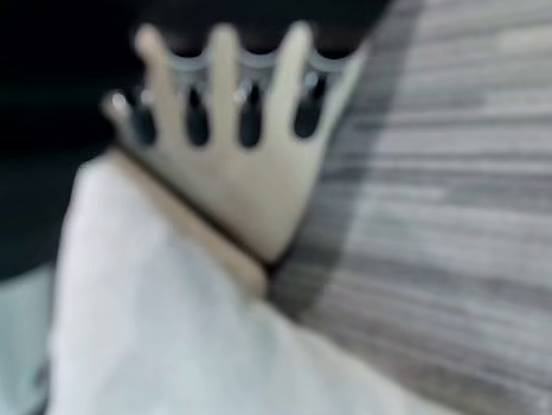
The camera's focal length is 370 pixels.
Which has more distance from the camera: pixel <26, 250> or pixel <98, 94>?
1: pixel <98, 94>
2: pixel <26, 250>
Answer:
2: pixel <26, 250>
Pixel <26, 250> and pixel <98, 94>: distance?
1: 3.7 cm
2: 6.5 cm
Answer:
2: 6.5 cm
If you stretched a string from pixel <2, 259> straight to pixel <51, 224>, how long would it be? Report lengths in cm.
Answer:
1.9 cm
